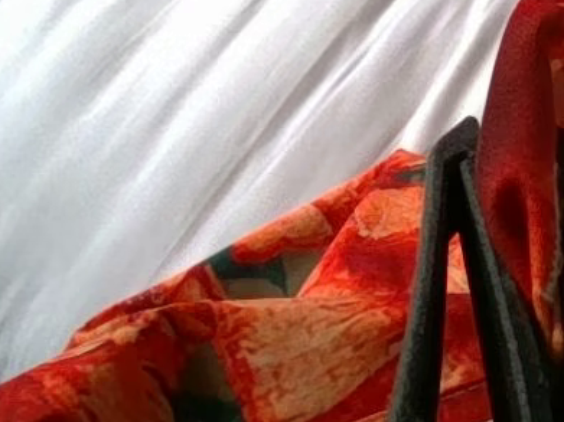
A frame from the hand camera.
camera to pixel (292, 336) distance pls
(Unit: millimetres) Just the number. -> 183
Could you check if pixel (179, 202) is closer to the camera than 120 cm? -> Yes.
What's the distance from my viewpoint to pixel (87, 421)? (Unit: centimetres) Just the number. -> 17.3
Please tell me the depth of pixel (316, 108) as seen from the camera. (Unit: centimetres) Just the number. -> 45.6
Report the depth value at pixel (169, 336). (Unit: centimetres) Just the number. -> 18.5
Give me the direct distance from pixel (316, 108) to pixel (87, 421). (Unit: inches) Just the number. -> 11.8
